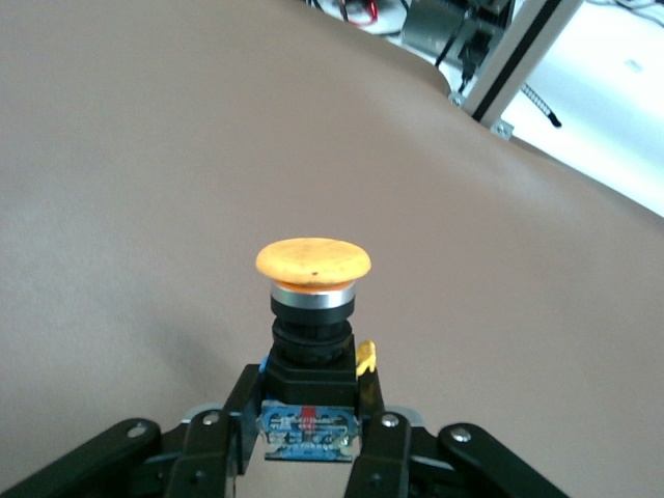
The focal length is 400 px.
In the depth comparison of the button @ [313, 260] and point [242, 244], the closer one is the button @ [313, 260].
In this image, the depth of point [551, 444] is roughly 0.27 metres.
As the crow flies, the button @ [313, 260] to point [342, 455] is 0.07 metres.
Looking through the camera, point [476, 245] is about 0.35 metres away.
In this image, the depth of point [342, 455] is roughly 0.14 metres.
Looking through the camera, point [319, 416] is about 0.14 metres away.
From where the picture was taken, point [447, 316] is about 0.31 metres away.
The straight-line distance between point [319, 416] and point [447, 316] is 0.19 metres.
